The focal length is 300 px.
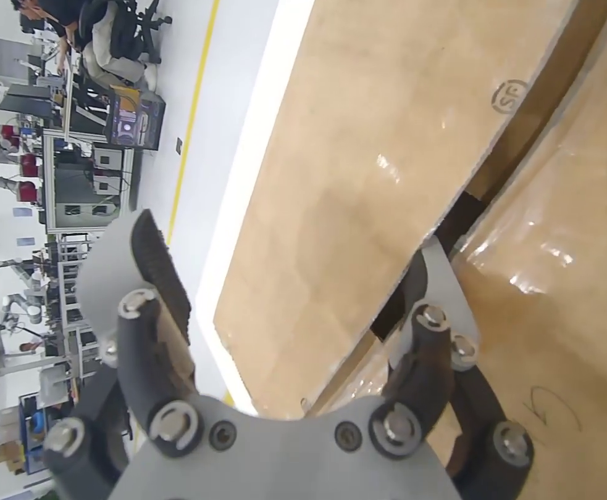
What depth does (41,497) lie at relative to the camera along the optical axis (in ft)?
12.989

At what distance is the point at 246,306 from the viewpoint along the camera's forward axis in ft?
0.664

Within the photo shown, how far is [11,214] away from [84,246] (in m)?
1.274

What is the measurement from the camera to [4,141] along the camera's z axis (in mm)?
2418

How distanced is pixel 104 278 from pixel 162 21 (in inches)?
117.29

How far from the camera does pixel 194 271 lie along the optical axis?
216.4 cm

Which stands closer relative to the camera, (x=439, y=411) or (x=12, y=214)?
(x=439, y=411)

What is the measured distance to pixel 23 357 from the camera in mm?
4286

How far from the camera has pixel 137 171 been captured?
304.9 cm

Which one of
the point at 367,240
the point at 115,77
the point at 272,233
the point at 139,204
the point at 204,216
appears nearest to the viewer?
the point at 367,240

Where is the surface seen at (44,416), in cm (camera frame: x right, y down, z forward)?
(-385.5, 251.1, 414.1)

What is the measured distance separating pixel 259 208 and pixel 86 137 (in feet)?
10.398

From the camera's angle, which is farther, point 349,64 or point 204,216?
point 204,216

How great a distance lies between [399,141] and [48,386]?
5.691 metres

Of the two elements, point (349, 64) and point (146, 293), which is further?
point (349, 64)

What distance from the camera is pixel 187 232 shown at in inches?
87.02

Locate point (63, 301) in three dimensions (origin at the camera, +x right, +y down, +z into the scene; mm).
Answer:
(-3292, 716, 3834)

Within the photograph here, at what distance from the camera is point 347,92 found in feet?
0.407

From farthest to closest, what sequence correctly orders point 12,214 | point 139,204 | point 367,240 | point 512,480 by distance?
point 12,214 → point 139,204 → point 367,240 → point 512,480

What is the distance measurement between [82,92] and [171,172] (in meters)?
1.140

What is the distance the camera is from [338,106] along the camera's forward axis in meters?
0.128

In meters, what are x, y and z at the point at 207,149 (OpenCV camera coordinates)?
(-0.628, -0.660, 1.866)

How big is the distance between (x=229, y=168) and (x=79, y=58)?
2.317 meters
